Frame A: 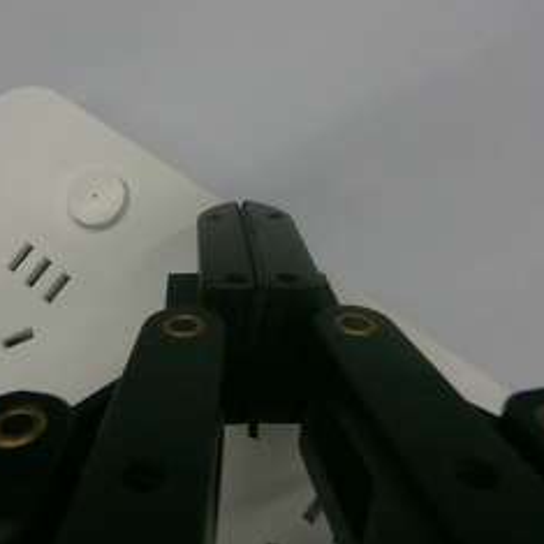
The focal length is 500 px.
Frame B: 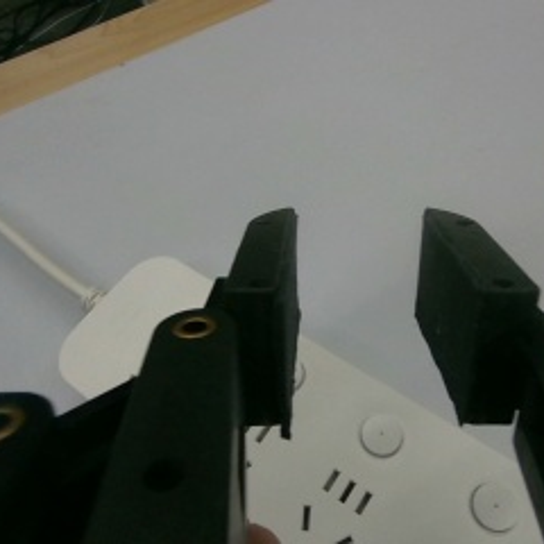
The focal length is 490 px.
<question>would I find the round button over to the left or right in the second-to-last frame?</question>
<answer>left</answer>
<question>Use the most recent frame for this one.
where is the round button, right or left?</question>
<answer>right</answer>
